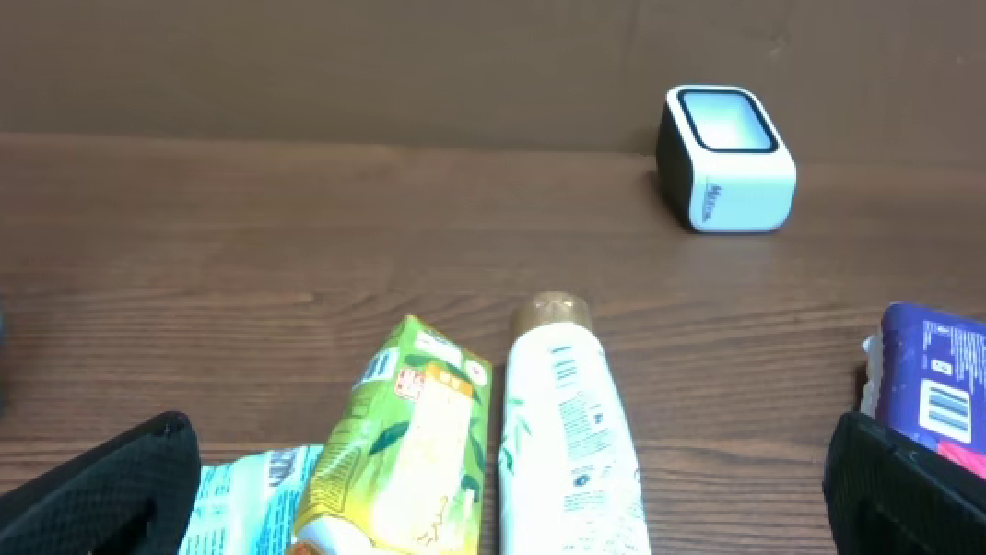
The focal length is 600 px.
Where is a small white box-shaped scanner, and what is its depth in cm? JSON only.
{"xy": [723, 157], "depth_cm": 47.9}
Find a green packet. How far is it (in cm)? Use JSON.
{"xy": [391, 509], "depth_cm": 22.2}
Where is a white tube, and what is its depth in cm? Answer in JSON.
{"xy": [570, 493], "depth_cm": 23.6}
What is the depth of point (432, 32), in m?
0.575
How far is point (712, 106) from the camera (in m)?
0.521
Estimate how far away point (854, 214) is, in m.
0.544
